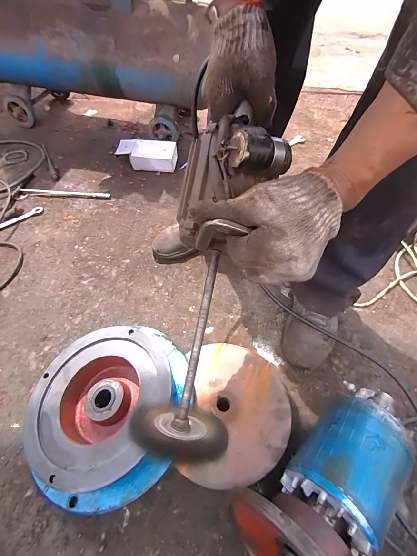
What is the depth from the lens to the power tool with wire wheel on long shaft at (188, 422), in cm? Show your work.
Edge pixels: (247, 103), (167, 458)
Real span parallel to the image plane ≈ 41.0 cm
Span in pixels = √((247 − 167)² + (458 − 103)²) = 364 px
Focal length ≈ 280 px
Distance from the camera = focal length × real span ÷ span in pixels = 280 × 41.0 ÷ 364 = 31.5 cm
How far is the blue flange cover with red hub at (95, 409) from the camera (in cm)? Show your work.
Edge pixels: (106, 327), (106, 512)
Real span parallel to the image plane ≈ 32.7 cm
Span in pixels = 512 − 327 = 185 px
Distance from the camera = focal length × real span ÷ span in pixels = 280 × 32.7 ÷ 185 = 49.5 cm
